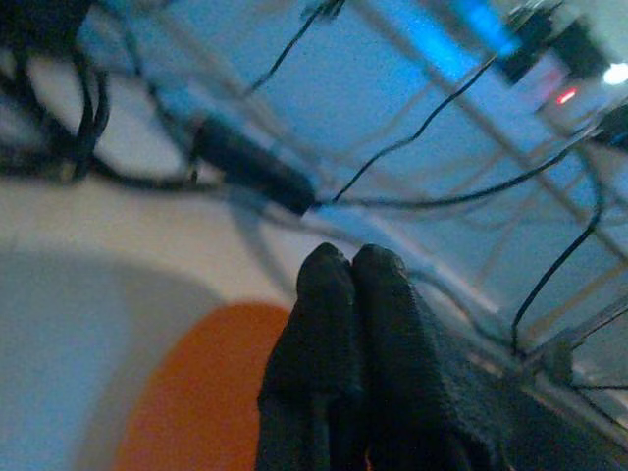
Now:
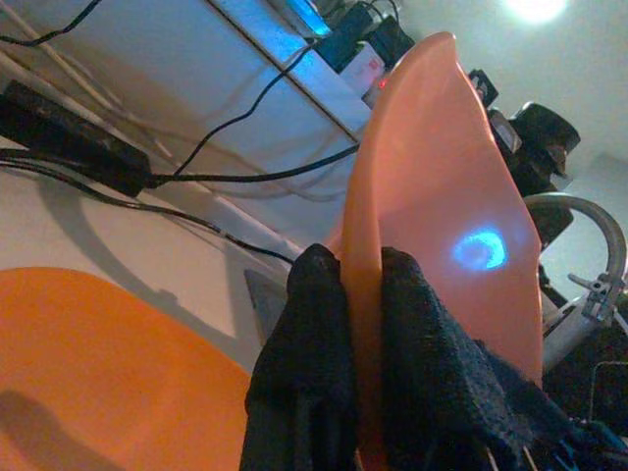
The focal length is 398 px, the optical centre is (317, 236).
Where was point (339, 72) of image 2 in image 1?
[510, 86]
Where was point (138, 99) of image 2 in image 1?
[308, 126]
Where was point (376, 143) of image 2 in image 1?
moved
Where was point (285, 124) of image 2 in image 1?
[447, 146]
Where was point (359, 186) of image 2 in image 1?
moved
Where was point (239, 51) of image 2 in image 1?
[408, 75]
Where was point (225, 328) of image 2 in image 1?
hidden
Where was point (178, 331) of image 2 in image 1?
hidden
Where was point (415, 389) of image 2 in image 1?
on the gripper
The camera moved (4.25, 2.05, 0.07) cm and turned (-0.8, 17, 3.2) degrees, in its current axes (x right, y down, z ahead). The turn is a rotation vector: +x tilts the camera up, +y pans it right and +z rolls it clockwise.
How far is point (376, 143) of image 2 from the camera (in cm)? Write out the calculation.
Same point in image 1: it moved, so can't triangulate
Depth by eye ≈ 9.2 cm
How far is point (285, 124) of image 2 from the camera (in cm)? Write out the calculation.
Same point in image 1: (447, 146)
Lens distortion: small
With the camera's turn undone = (447, 146) rotated by (0.8, -17, -3.2) degrees = (320, 141)
Disparity in x = 320 - 285 = 35 px
Pixels from centre = 320 - 317 = 3 px
Depth = (focal length * move right - pixels from centre * move ahead) / disparity = (398 * 4.25 - 3 * 0.07) / 35 = (1691.5 - 0.21) / 35 = 1691.29 / 35 = 48.3 cm
